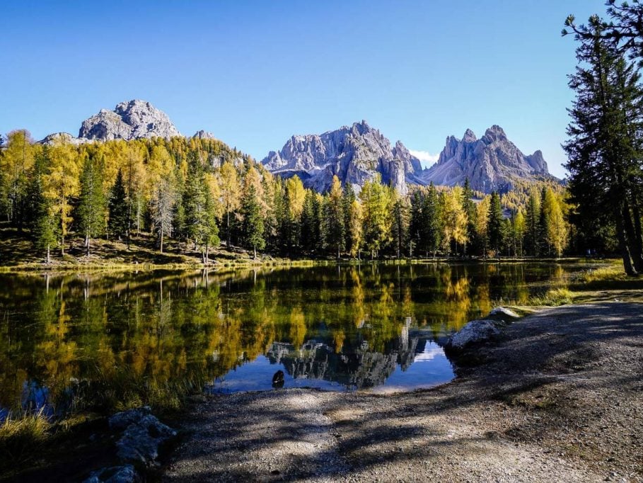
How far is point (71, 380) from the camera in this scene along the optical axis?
1195 centimetres

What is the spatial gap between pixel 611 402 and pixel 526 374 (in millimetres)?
2898

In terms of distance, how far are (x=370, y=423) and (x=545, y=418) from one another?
12.4 ft

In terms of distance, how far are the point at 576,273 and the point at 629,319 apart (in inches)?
1355

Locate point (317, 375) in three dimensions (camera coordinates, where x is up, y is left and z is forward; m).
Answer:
(-4.92, 0.12, 12.98)

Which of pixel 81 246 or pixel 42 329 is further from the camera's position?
pixel 81 246

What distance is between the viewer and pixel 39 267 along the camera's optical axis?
53963 millimetres

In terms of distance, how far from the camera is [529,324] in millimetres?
16193

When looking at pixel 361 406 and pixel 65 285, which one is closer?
pixel 361 406

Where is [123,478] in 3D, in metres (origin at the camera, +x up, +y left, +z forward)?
(-3.61, 3.02, 5.45)

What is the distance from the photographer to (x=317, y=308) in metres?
25.3

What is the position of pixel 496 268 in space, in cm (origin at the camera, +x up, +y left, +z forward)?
(-452, -2980, 5955)

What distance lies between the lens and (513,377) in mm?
10463

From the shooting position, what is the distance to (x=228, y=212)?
79691 millimetres

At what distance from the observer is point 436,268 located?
6181 cm

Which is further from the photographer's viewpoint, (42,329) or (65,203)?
(65,203)

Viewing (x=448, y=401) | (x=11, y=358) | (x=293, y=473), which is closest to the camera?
(x=293, y=473)

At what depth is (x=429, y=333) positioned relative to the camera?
18.4 meters

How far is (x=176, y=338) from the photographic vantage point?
686 inches

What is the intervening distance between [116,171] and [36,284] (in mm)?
48830

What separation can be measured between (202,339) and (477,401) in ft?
42.4

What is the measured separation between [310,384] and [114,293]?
2661cm

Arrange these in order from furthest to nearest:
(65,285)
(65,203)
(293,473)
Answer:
1. (65,203)
2. (65,285)
3. (293,473)
